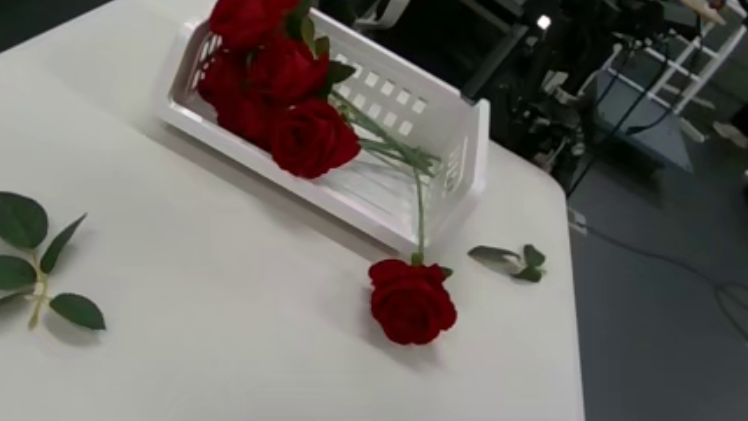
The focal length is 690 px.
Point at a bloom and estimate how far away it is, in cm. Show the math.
Location: (407, 304)
Endpoints: (371, 304), (450, 300)
Size in the image = √((450 - 371)² + (304 - 300)²) = 79 px
Actual size ≈ 7.4 cm
Depth = focal length · actual size / size in the image = 690 · 7.4 / 79 = 64.6 cm
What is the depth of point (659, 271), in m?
2.84
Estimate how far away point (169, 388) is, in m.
0.51
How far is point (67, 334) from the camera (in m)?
0.51
